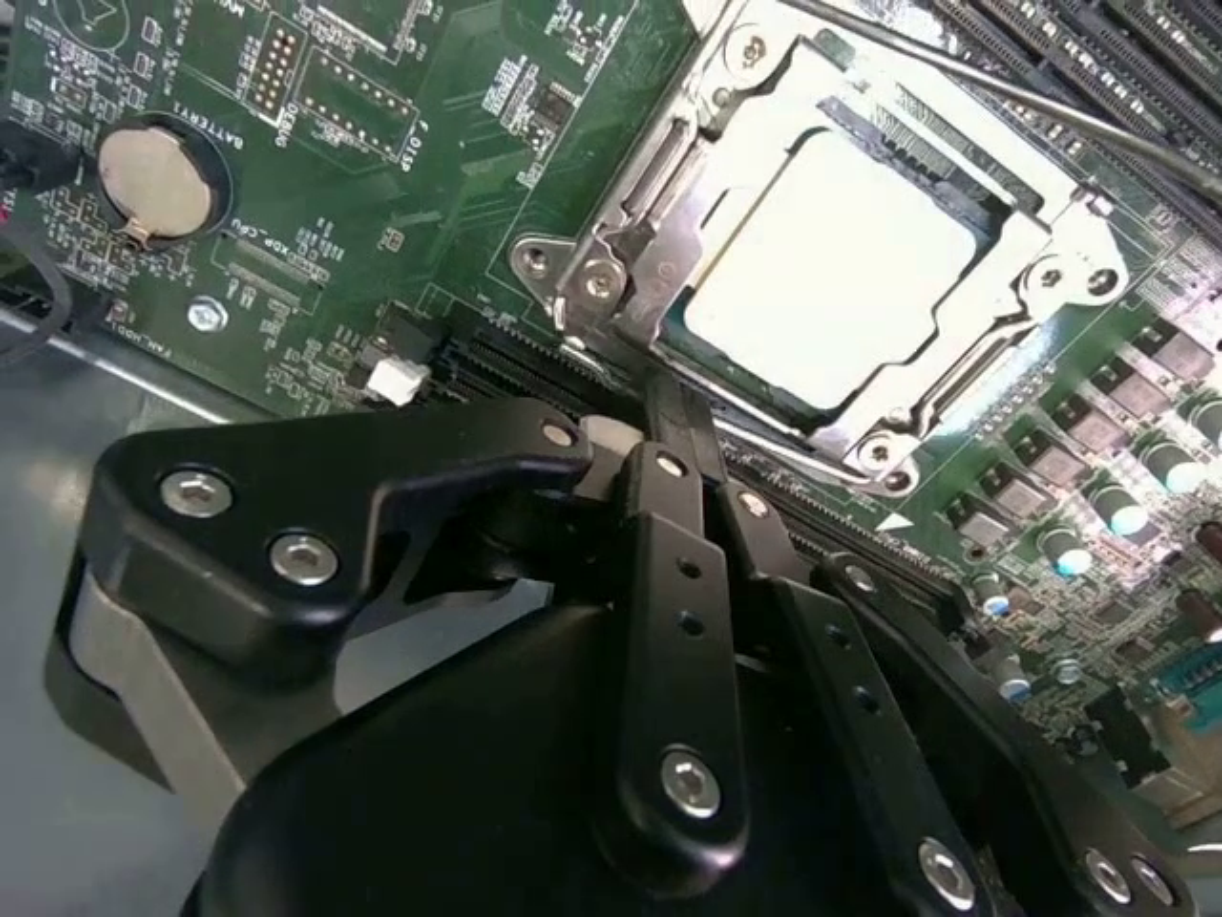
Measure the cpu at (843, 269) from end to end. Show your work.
Actual size ≈ 4.4 cm
Opposite edges: (764, 379), (907, 182)
Apparent size = √((907 − 764)² + (379 − 182)²) = 243 px
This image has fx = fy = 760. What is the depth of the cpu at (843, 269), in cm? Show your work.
Depth = focal length × actual size ÷ apparent size = 760 × 4.4 ÷ 243 = 13.8 cm
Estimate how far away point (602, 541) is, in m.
0.107
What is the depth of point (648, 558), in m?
0.091
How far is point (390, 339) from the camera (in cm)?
14.2
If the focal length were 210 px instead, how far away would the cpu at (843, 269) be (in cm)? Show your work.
Depth = focal length × actual size ÷ apparent size = 210 × 4.4 ÷ 243 = 3.8 cm
